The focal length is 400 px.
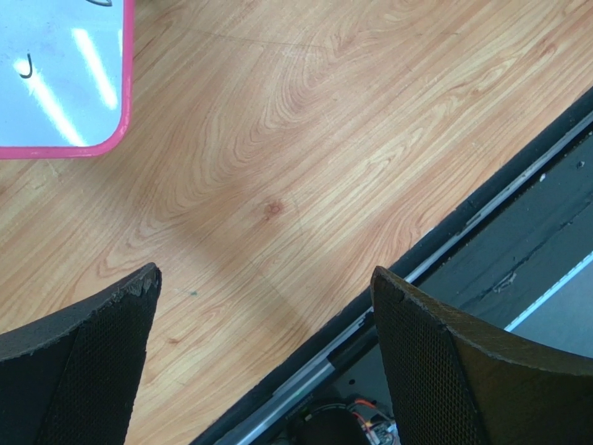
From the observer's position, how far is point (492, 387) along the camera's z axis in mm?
74

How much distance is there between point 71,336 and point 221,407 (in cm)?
30.2

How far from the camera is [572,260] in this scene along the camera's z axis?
1.395 ft

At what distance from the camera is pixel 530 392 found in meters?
0.063

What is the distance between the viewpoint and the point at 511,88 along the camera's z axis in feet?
1.116

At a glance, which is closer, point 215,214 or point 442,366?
point 442,366

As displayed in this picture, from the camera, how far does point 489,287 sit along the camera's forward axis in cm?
40.0

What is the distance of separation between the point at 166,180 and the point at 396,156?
178 mm

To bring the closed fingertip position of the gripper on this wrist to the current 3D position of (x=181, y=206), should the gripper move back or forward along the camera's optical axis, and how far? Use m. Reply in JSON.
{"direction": "forward", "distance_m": 0.131}

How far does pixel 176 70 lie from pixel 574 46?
12.74 inches

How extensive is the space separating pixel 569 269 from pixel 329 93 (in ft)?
1.061

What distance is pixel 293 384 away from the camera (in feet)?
1.232

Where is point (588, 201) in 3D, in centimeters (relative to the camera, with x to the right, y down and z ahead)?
(28.2, -2.1, 40.8)

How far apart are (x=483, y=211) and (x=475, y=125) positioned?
0.080 metres

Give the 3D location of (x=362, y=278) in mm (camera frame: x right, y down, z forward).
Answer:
(57, 49, 354)

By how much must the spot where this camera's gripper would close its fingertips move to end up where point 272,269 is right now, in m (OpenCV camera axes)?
(-0.008, 0.017, 0.172)

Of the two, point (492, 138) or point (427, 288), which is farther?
point (427, 288)

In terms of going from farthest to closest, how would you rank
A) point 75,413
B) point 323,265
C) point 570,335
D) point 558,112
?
point 570,335 > point 558,112 > point 323,265 > point 75,413

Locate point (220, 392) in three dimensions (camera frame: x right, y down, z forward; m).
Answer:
(-0.066, 0.149, 0.344)

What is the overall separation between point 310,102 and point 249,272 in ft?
0.448

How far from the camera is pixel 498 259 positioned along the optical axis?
15.53 inches

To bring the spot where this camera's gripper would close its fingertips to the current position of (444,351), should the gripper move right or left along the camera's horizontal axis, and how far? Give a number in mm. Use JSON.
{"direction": "right", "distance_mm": 45}

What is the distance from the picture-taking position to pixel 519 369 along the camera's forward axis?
6.9cm

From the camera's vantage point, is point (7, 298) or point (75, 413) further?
point (7, 298)

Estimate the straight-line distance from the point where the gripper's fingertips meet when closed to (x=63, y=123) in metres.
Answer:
0.129

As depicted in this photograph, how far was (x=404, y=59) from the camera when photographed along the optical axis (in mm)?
300

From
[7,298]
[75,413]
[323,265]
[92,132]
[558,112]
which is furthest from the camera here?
[558,112]
